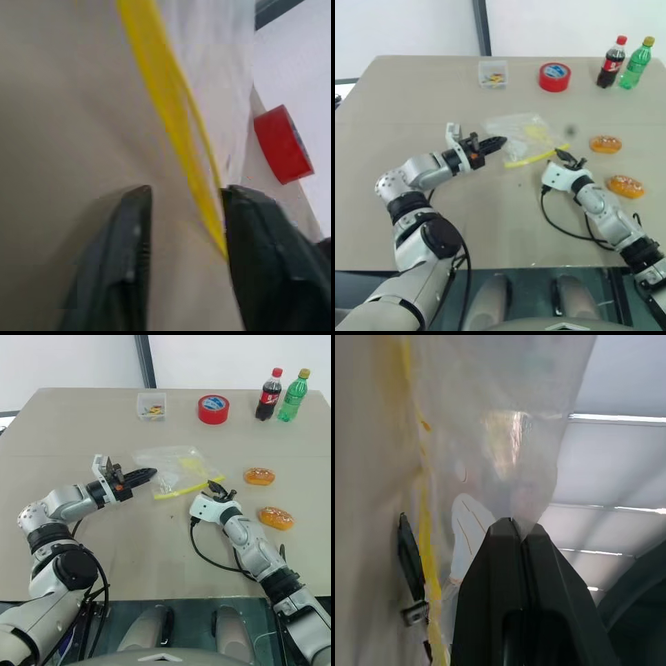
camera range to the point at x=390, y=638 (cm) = 19.4
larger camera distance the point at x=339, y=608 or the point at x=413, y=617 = point at x=413, y=617
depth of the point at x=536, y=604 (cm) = 6.2
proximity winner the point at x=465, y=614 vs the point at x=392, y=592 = point at x=465, y=614
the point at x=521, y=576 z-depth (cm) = 6.9
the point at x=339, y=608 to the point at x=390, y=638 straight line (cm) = 7.8
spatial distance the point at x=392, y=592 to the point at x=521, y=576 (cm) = 16.0
